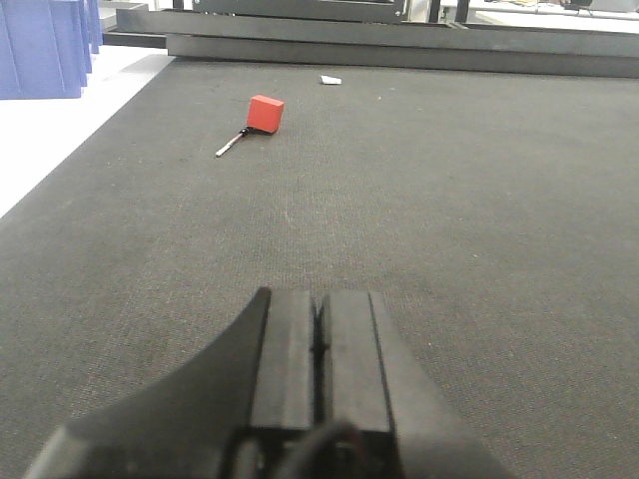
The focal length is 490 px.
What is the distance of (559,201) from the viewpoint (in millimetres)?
486

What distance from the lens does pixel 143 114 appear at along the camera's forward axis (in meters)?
0.694

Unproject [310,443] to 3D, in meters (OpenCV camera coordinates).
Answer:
(0.000, 0.032, 0.070)

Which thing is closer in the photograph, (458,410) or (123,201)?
(458,410)

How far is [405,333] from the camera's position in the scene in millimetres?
304

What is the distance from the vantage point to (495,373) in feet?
0.913

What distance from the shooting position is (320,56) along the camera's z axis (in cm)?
102.8

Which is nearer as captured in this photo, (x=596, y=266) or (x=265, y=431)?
(x=265, y=431)

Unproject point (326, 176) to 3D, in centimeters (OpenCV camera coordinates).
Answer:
(2.0, -4.4, 51.4)

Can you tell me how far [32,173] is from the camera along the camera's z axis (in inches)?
19.89

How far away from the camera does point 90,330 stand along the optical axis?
29.5 cm

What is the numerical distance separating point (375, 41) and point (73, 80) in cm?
57.5

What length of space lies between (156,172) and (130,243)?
144 mm

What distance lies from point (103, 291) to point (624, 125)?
0.746m

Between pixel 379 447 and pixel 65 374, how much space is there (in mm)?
243

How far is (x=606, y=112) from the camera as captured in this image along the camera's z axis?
0.789 metres

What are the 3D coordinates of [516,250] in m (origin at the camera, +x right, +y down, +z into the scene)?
(0.167, 0.027, 0.397)

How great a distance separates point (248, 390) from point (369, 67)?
3.342 feet

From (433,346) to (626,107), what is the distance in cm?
73.5

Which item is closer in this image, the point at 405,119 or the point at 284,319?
the point at 284,319

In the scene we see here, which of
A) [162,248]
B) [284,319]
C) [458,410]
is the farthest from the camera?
[162,248]

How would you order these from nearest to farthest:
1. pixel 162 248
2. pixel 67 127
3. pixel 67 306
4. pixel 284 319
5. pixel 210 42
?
pixel 284 319 → pixel 67 306 → pixel 162 248 → pixel 67 127 → pixel 210 42

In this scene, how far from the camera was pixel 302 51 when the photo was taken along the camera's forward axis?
3.365 feet
